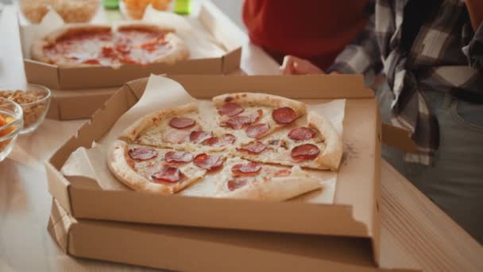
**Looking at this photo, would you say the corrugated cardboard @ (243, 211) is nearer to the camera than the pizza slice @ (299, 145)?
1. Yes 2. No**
1. Yes

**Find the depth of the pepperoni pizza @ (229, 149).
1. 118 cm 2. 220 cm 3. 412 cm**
1. 118 cm

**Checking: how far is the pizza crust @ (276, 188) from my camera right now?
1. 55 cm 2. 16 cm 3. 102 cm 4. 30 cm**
3. 102 cm

